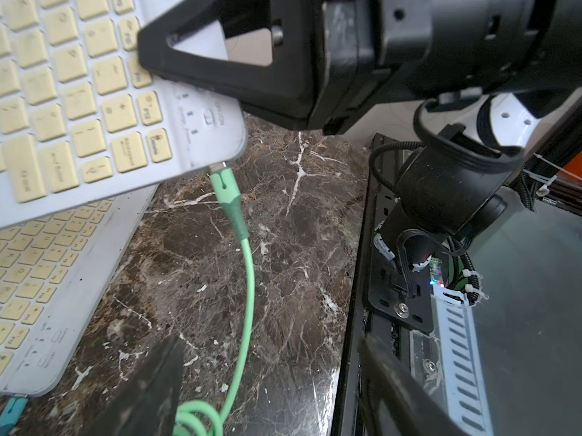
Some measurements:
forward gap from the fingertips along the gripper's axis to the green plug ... 4.9 centimetres
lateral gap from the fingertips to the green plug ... Left: 2.2 centimetres
